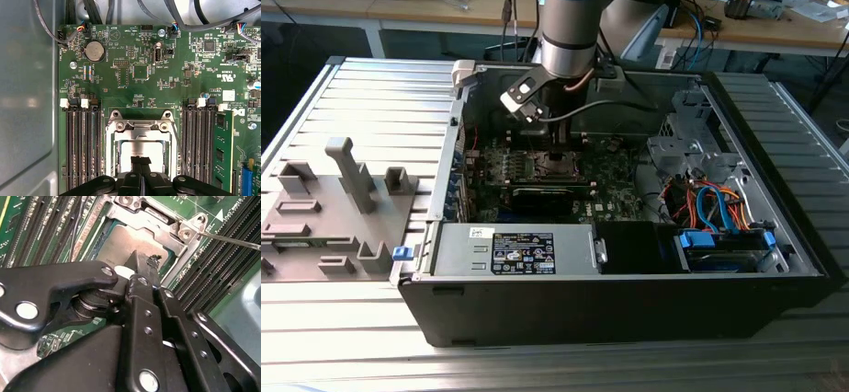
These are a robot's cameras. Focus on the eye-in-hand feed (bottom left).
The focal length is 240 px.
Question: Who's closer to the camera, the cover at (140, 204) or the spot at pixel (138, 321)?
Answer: the spot at pixel (138, 321)

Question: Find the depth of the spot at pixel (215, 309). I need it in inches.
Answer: ~7.8in

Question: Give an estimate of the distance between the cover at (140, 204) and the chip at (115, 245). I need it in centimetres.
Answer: ~3.1cm

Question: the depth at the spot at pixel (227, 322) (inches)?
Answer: ~7.5in

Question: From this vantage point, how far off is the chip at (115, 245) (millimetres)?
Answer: ~157mm

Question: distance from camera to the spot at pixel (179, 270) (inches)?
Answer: ~7.0in

